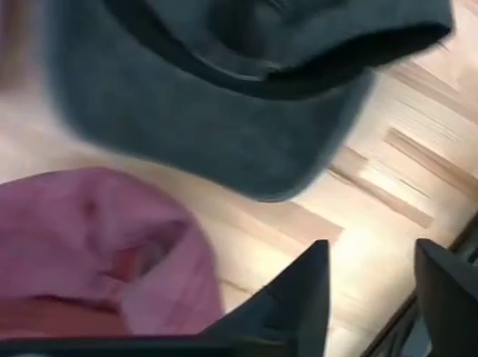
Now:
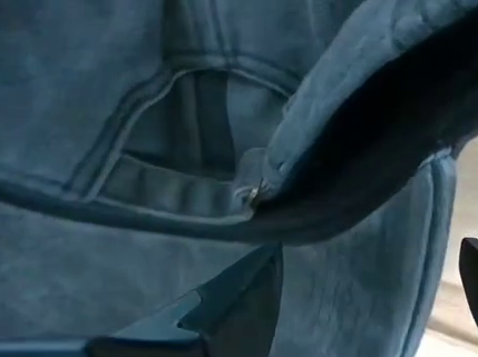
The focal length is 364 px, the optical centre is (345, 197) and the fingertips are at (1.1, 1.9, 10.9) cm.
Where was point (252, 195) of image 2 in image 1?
[269, 68]
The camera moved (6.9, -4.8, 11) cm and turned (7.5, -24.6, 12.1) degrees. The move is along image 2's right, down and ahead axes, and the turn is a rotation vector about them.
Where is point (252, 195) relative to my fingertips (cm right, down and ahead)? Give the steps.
In image 1: (269, 68)
Lens distortion: small
With the camera's turn undone = (269, 68) rotated by (-7.5, 24.6, -12.1) degrees = (407, 122)
Disparity in x = 407 − 252 = 155 px
Pixels from centre = 407 − 345 = 62 px
Depth = (focal length × move right − pixels from centre × move ahead) ÷ disparity = (364 × 6.9 − 62 × 11) ÷ 155 = (2511.6 − 682) ÷ 155 = 1829.6 ÷ 155 = 11.8 cm
Right of the camera = (x − centre x) × depth ÷ focal length = (252 − 345) × 11.8 ÷ 364 = -3.0 cm
Down from the camera = (y − centre y) × depth ÷ focal length = (195 − 197) × 11.8 ÷ 364 = -0.1 cm
From the fingertips = (right, down, depth) − fingertips = (-3.0, -0.1, 11.8) − (1.1, 1.9, 10.9) = (-4.1, -2.0, 0.9) cm
Would closing now pinch that exact spot? maybe
